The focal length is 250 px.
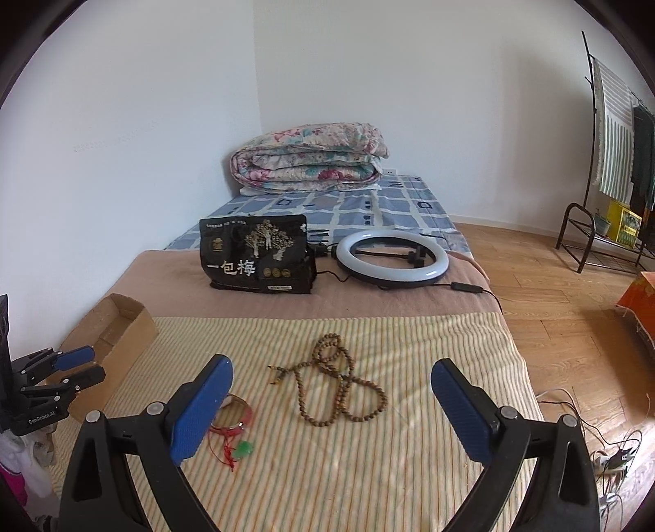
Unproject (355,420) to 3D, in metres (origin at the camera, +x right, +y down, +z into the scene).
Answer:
(0.030, 0.160, 0.265)

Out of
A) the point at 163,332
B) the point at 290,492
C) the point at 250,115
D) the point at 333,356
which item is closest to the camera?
the point at 290,492

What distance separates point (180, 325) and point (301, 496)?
14.47 inches

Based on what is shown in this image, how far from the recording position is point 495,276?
3.412 feet

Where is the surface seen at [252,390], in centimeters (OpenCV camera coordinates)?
(-10.4, 14.3, 30.8)

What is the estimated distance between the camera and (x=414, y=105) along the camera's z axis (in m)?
1.16

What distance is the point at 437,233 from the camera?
699 mm

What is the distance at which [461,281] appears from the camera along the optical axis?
47.5 cm

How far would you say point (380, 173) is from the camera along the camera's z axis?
3.430 ft

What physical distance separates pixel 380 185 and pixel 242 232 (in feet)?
3.17

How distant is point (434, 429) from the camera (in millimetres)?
243

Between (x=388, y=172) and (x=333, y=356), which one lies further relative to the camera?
(x=388, y=172)

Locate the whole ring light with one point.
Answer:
(391,256)

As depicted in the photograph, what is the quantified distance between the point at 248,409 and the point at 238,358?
100 mm

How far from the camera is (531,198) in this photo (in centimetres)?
129.9

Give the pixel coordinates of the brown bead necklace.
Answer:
[344, 385]

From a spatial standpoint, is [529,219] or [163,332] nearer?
[163,332]

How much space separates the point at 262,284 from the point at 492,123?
1.67m

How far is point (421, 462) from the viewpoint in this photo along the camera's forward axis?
21.3cm
